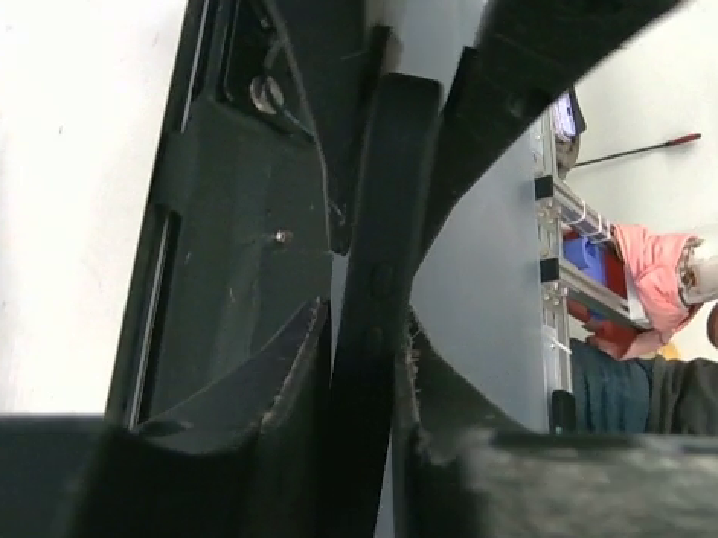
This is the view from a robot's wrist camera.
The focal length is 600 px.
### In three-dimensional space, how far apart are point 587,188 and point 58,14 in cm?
228.5 centimeters.

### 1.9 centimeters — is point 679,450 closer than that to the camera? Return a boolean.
False

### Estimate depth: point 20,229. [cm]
30.5 centimeters.

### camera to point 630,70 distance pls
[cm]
232.7 centimeters.

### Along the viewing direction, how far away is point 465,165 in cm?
13.0 centimeters.

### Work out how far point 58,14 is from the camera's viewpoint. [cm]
34.0 centimeters.

